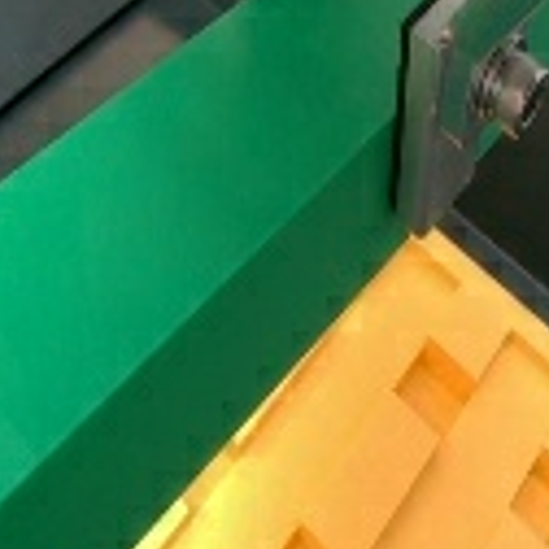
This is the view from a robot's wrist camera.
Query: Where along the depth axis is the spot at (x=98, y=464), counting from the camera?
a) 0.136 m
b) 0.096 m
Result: b) 0.096 m
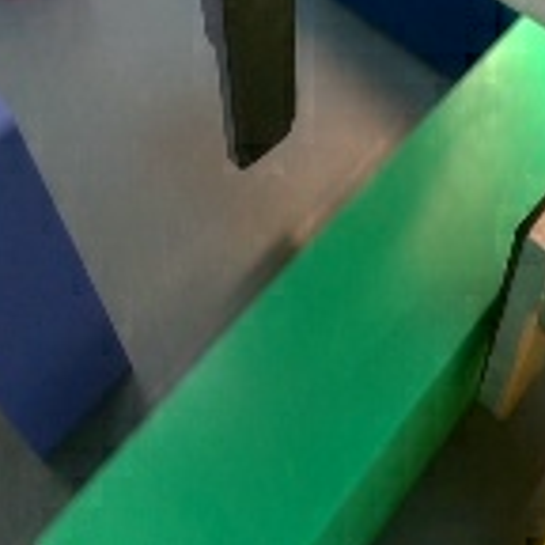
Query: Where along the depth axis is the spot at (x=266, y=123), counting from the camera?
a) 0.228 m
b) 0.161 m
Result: b) 0.161 m
